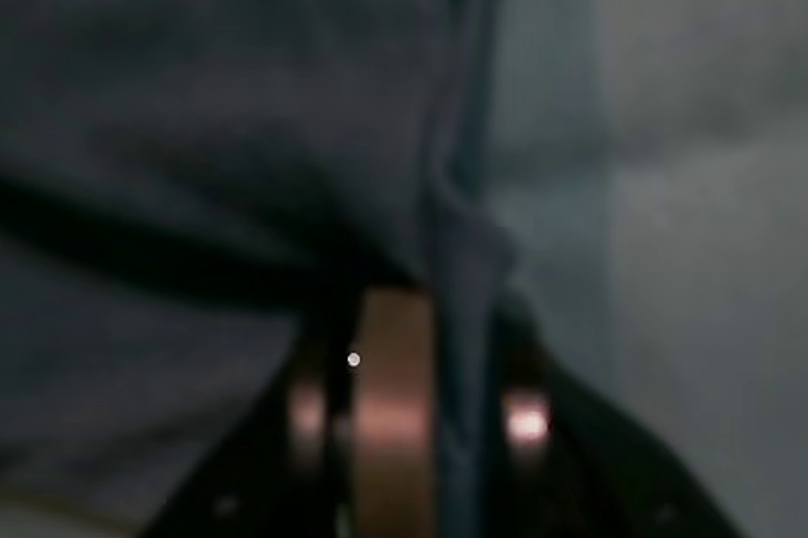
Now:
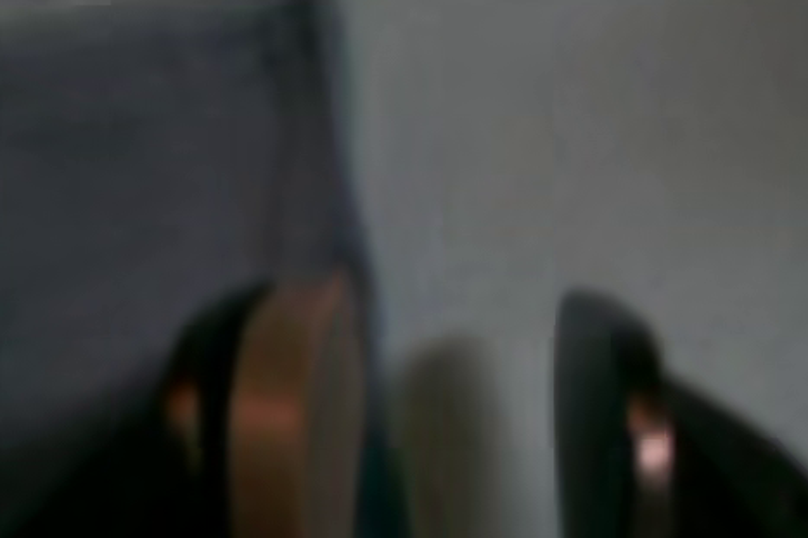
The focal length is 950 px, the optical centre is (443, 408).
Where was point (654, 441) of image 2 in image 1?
moved
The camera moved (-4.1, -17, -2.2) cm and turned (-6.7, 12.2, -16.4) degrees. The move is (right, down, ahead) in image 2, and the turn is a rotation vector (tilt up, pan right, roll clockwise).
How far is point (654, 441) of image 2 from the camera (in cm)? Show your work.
In image 1: it moved, so can't triangulate
Depth by eye ≈ 8.6 cm
